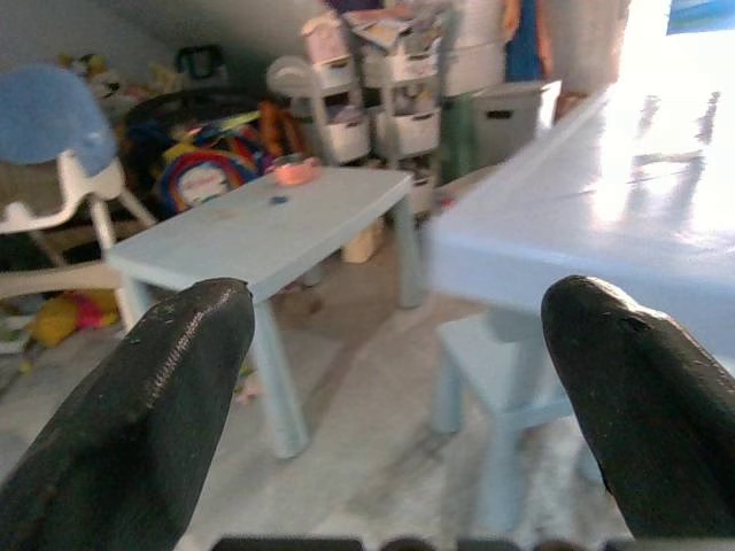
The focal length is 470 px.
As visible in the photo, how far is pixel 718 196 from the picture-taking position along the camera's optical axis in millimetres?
348

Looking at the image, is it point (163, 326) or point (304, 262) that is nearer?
point (163, 326)

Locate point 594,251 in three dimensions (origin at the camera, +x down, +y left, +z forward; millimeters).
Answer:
(-14, -135, 281)

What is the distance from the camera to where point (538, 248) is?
29.0cm

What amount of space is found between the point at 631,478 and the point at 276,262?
3.039 ft

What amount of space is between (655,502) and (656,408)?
0.014 metres

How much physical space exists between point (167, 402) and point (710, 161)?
0.511 meters

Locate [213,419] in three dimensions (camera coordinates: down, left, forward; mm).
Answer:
(25, 28, 82)

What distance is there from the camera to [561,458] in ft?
3.291

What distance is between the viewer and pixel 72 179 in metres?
1.231

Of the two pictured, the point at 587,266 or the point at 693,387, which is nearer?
the point at 693,387

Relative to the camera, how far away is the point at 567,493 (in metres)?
0.936

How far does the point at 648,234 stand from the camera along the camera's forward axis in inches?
11.72

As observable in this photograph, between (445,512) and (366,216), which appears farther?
(366,216)

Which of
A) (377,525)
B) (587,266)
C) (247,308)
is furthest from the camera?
(377,525)

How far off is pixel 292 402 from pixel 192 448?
0.999 m

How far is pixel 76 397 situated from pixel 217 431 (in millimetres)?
30

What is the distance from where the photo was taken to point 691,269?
254 millimetres

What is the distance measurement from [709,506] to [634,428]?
0.014 metres

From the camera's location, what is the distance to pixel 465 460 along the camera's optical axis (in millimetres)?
1021

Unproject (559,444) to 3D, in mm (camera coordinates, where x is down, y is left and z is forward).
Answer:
(377, -419, 1032)

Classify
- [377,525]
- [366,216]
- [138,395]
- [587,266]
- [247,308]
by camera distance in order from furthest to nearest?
[366,216] → [377,525] → [587,266] → [247,308] → [138,395]

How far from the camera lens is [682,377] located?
0.212 ft
